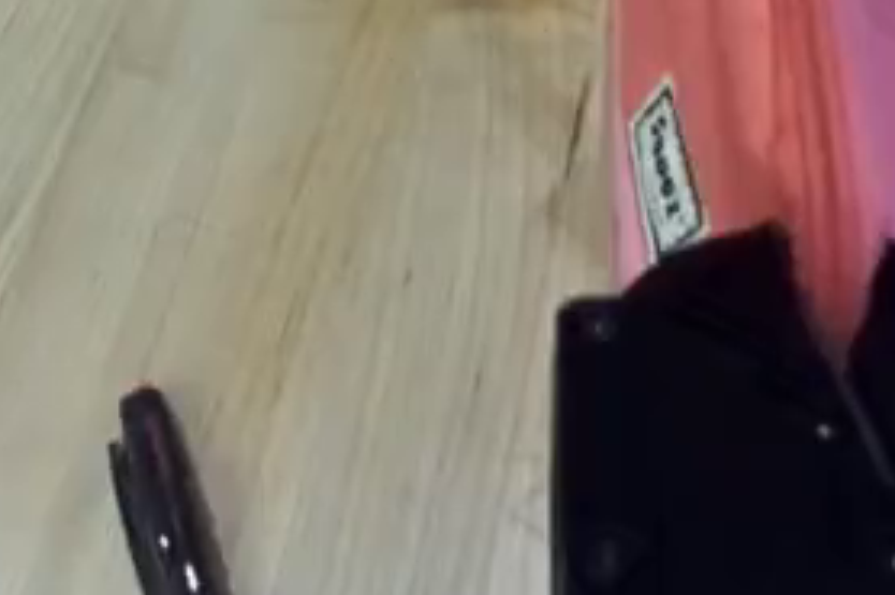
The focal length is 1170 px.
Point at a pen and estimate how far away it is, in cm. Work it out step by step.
Location: (169, 522)
Opposite edges: (135, 572), (216, 551)
Size in pixels = √((216 - 135)² + (572 - 551)²) = 84 px
Actual size ≈ 1.7 cm
Distance from the camera = focal length · actual size / size in pixels = 1170 · 1.7 / 84 = 23.7 cm
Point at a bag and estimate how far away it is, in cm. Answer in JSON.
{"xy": [806, 65], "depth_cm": 19.5}
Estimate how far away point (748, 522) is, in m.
0.113
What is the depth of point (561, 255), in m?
0.279
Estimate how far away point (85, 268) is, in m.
0.295
